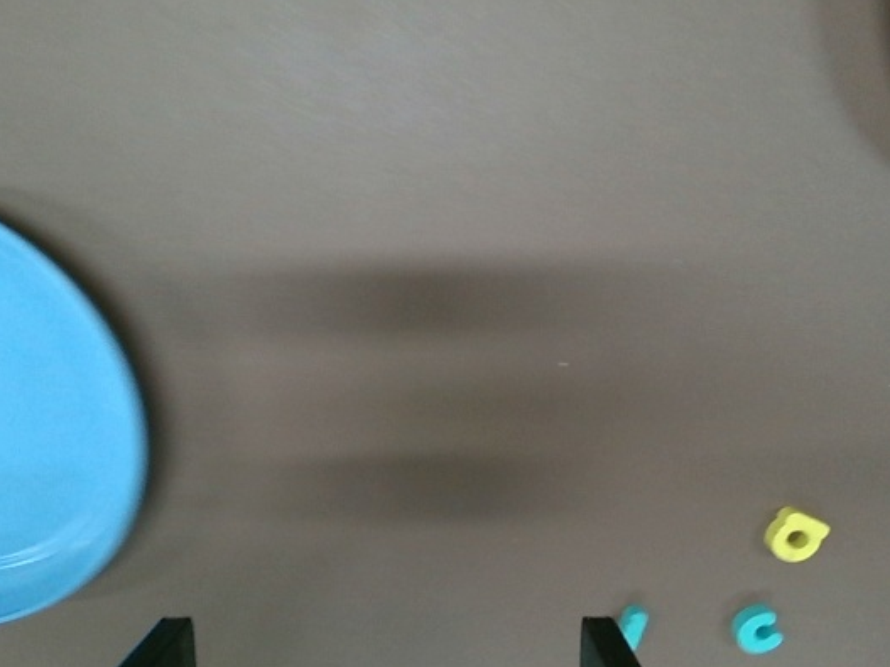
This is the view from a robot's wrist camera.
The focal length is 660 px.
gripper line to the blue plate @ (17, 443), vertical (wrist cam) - Up by 2.5 cm
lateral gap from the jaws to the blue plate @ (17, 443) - Left by 17.4 cm
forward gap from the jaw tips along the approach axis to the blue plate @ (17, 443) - 12.8 cm
